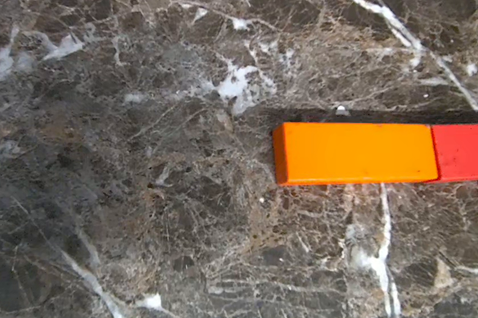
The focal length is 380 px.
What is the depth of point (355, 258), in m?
0.20
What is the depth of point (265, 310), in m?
0.19
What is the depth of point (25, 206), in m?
0.17
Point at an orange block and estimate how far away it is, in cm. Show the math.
Pixel: (320, 151)
Edges: (354, 123), (356, 182)
Size in the image = sqrt((356 - 354)**2 + (182 - 123)**2) = 59 px
True size ~ 3.0 cm
Depth = focal length * true size / size in the image = 380 * 3.0 / 59 = 19.3 cm
